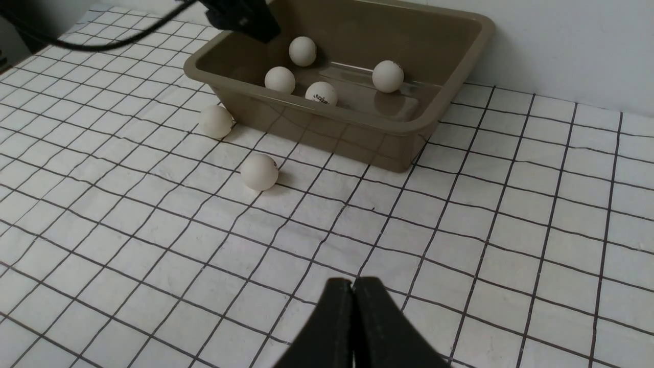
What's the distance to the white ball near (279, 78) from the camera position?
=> 600 millimetres
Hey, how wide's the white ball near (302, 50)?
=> 39 millimetres
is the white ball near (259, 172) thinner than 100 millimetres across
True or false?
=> true
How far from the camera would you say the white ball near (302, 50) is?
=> 653 millimetres
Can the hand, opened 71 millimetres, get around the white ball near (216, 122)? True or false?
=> true
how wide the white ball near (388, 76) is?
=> 39 millimetres
